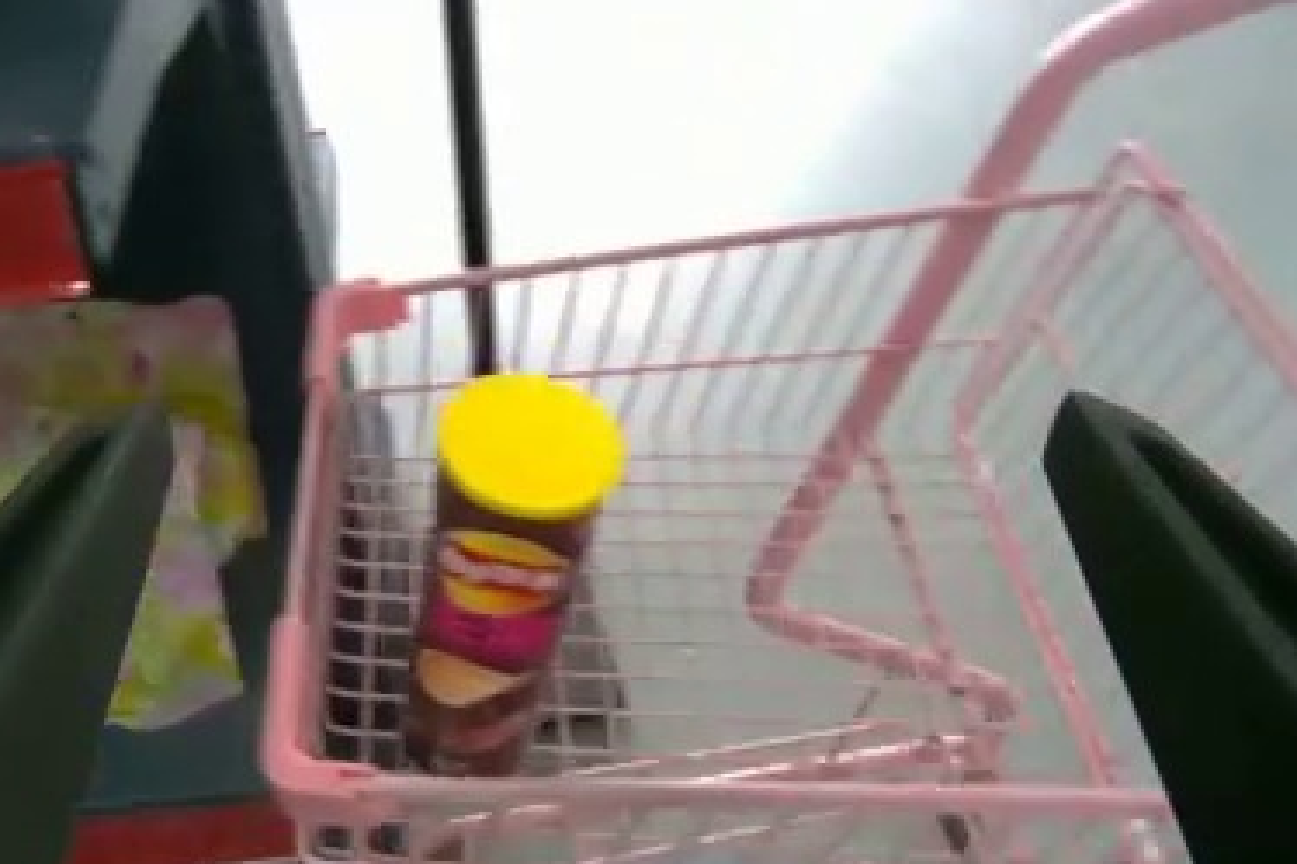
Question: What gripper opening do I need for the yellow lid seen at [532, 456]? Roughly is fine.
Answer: 3 inches

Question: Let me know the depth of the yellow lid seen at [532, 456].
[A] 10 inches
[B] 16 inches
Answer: B

